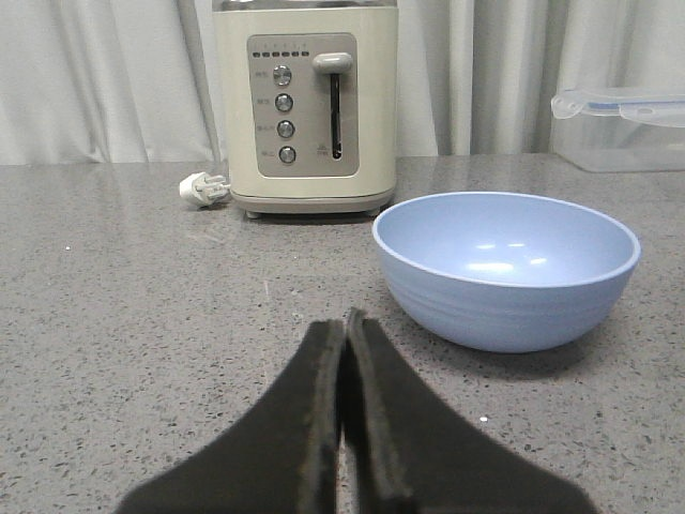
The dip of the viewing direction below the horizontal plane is 24°.
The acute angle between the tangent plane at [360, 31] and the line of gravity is 1°.
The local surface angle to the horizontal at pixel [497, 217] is 70°.
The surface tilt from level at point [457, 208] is 70°.
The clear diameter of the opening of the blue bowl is 12.9 centimetres.
